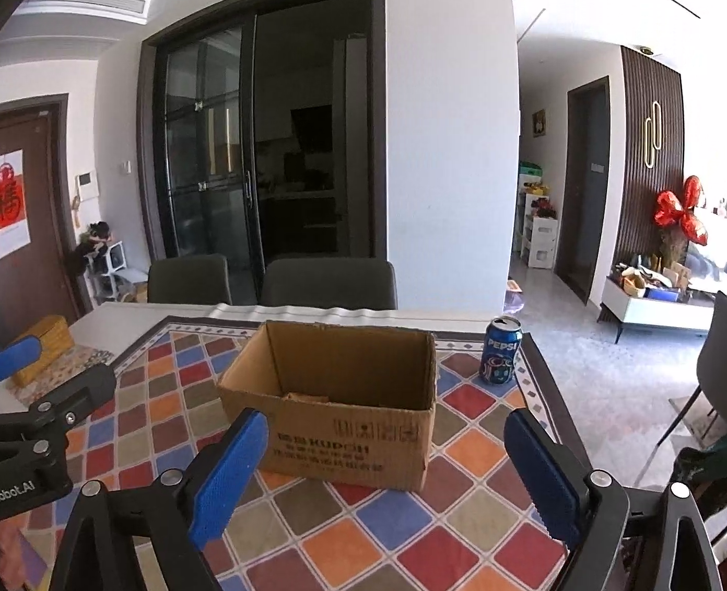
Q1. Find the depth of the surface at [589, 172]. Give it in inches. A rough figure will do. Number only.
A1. 95

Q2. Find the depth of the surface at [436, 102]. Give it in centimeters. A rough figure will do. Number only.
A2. 120

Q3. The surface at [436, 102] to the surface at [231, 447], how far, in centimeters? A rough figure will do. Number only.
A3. 147

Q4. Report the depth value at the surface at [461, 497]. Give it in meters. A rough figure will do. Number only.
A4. 0.32

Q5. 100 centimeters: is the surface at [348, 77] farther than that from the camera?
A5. yes

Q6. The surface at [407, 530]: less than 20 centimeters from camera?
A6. no

